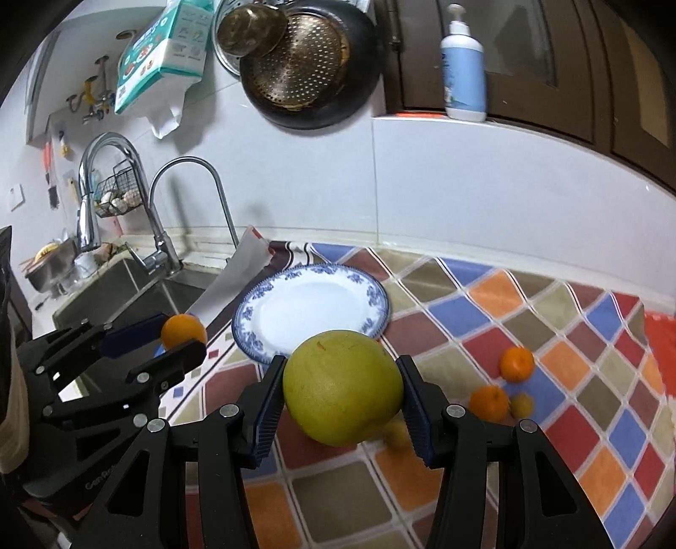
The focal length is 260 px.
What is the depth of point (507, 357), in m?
0.234
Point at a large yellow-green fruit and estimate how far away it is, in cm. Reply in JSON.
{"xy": [343, 386], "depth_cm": 8.3}
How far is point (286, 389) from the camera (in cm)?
9.4
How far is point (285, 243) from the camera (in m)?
0.465
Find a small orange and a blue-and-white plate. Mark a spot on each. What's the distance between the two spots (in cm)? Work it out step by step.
Small orange: pixel (517, 362), depth ≈ 22.2 cm
Blue-and-white plate: pixel (303, 302), depth ≈ 38.6 cm
Offset across the image ≈ 24.9 cm
Depth offset = 38.6 − 22.2 = 16.4 cm
Straight-line distance = √(offset across the image² + depth offset²) = √(24.9² + 16.4²) = 29.8 cm
